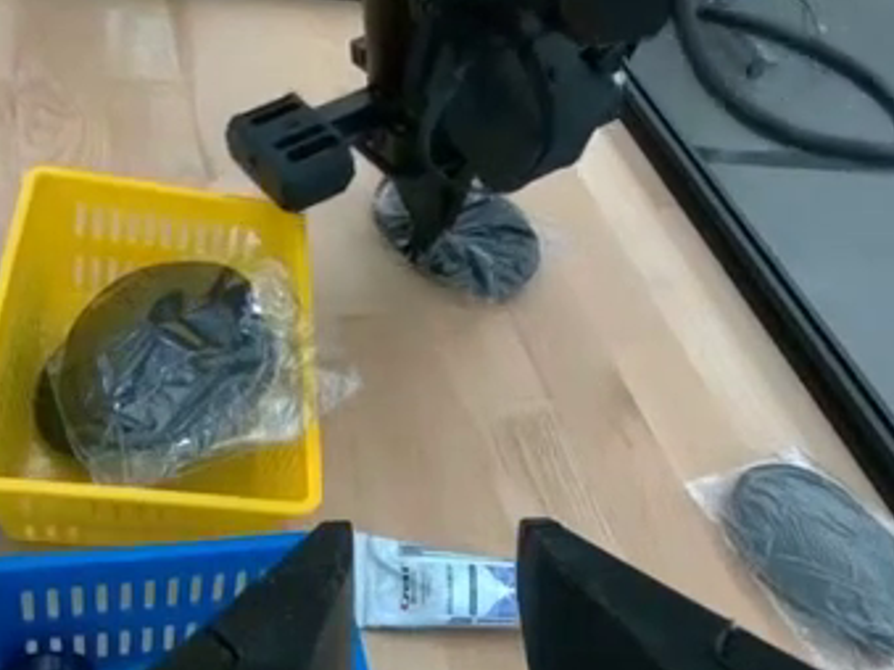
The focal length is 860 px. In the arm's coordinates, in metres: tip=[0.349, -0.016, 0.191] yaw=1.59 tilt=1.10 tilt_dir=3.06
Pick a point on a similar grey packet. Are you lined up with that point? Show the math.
Similar grey packet: at (170, 362)
Going straight down, the gripper lands: below the image
Error right in the image ≈ -0.048 m
Error up in the image ≈ 0.151 m
Image right, in the arm's axes = (cos(yaw), sin(yaw)) = (cos(1.59), sin(1.59)) = (-0.019, 1.000)
Image up, in the arm's axes = (-sin(yaw), cos(yaw)) = (-1.000, -0.019)
Move = error right × image right + error up × image up = -0.048 × (-0.019, 1.000) + 0.151 × (-1.000, -0.019) = (-0.150, -0.051) m
Target = tip + move = (0.349, -0.016) + (-0.150, -0.051) = (0.199, -0.067) m
Length of the move = √((-0.150)² + (-0.051)²) = 0.158 m
Lined up (within 0.02 m)? 0.158 ≥ 0.02, so no
